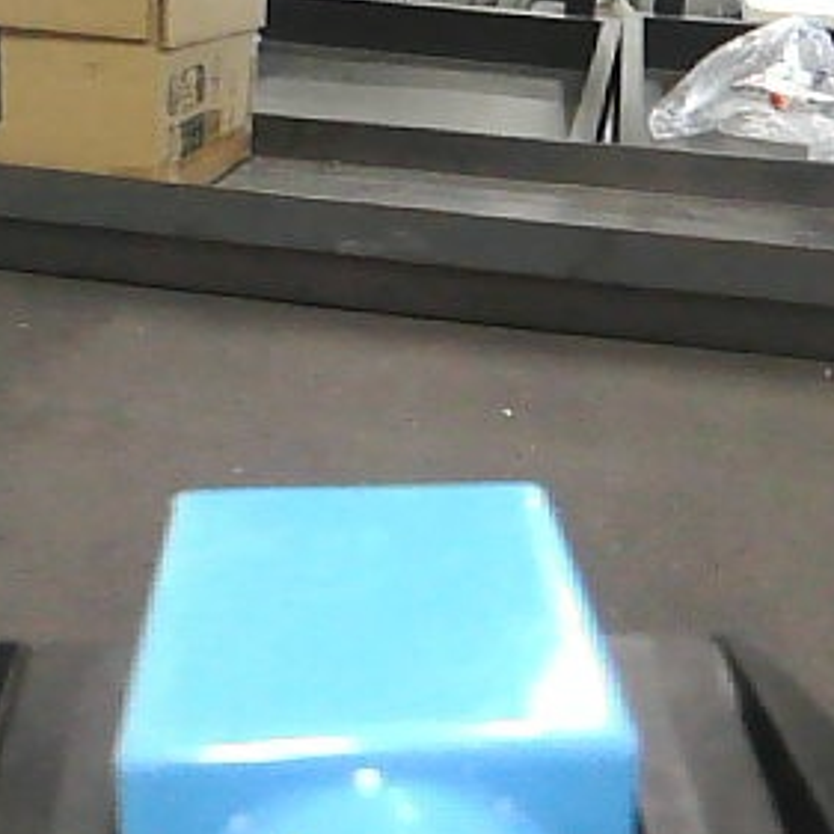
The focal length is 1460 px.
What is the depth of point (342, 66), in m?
1.653
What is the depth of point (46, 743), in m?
0.100
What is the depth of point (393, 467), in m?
0.779
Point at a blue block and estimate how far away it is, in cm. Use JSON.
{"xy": [375, 761], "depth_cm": 8.5}
